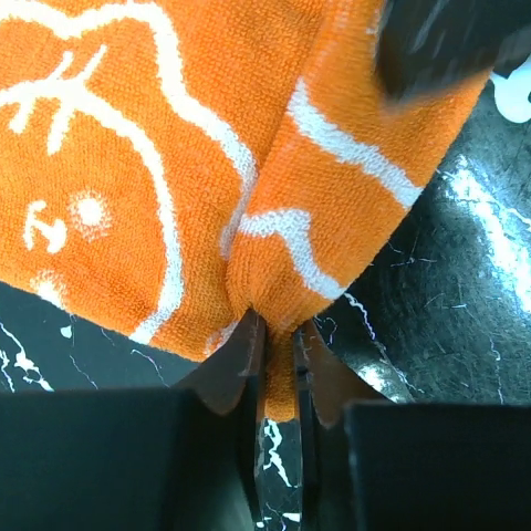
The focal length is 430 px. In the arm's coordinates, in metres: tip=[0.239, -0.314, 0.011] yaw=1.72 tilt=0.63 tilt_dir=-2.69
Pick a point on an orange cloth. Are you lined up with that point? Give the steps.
Orange cloth: at (165, 166)
Going straight down, the gripper lands at: (282, 325)
Gap right in the picture ≈ -0.036 m
Gap up in the picture ≈ 0.053 m
Picture right, in the arm's axes = (cos(yaw), sin(yaw)) = (cos(1.72), sin(1.72)) = (-0.149, 0.989)
Picture up, in the arm's axes = (-sin(yaw), cos(yaw)) = (-0.989, -0.149)
Move = gap right × picture right + gap up × picture up = -0.036 × (-0.149, 0.989) + 0.053 × (-0.989, -0.149) = (-0.047, -0.044) m
Target = tip + move = (0.239, -0.314) + (-0.047, -0.044) = (0.192, -0.358) m
Length of the move = √((-0.047)² + (-0.044)²) = 0.064 m
Lined up (within 0.02 m)? 0.064 ≥ 0.02, so no
